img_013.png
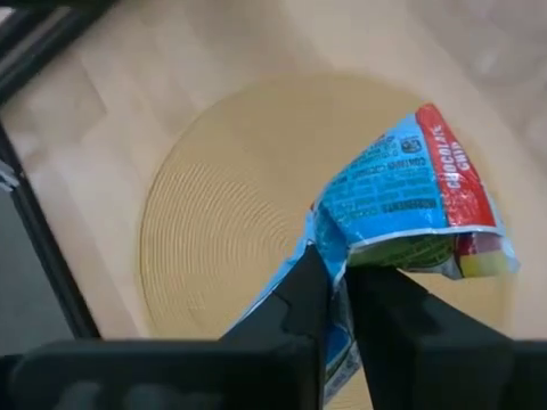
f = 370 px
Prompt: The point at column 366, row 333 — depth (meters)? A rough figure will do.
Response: Approx. 0.08 meters.

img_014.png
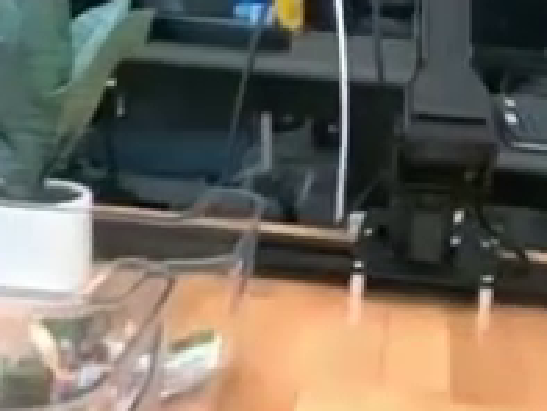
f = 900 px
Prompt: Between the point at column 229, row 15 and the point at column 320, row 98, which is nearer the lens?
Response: The point at column 320, row 98.

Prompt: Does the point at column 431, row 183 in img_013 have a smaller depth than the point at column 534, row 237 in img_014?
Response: Yep.

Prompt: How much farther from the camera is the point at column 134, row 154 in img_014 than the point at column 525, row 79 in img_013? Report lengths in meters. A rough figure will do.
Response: 0.84 meters.

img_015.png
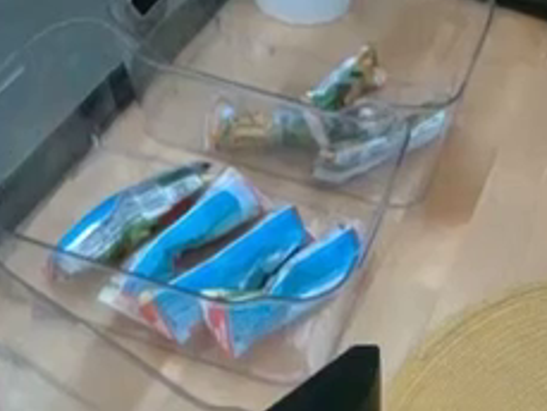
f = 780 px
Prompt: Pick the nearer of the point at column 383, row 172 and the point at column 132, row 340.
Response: The point at column 132, row 340.

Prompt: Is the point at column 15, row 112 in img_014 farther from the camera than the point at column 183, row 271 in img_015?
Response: Yep.

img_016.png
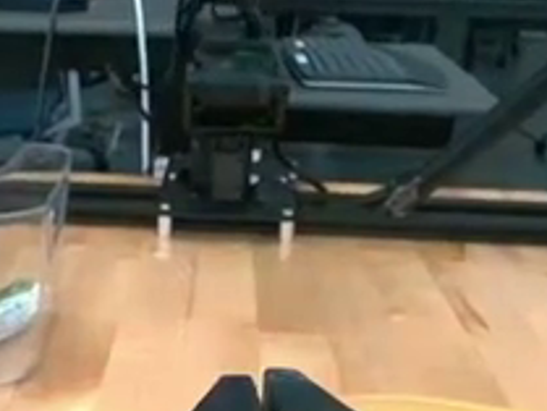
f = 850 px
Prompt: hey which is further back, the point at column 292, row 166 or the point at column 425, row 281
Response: The point at column 292, row 166.

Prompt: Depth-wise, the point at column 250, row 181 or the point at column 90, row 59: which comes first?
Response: The point at column 250, row 181.

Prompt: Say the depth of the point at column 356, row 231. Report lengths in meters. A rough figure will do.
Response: Approx. 0.78 meters.

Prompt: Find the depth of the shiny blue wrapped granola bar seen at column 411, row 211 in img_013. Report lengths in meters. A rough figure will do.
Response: Approx. 0.08 meters.

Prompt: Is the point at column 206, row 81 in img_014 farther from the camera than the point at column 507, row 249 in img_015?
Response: Yep.

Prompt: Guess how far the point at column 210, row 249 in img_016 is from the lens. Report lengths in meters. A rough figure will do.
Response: Approx. 0.71 meters.

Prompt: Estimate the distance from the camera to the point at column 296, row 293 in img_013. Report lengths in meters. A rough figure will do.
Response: Approx. 0.07 meters.

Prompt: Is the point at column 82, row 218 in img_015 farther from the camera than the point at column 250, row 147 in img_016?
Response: Nope.

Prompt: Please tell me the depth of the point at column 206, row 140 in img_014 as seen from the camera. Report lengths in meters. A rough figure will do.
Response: Approx. 1.13 meters.

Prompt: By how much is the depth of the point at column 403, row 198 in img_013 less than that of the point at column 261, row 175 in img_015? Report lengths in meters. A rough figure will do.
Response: 0.50 meters.

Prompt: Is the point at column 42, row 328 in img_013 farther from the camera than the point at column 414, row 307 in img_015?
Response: Yep.

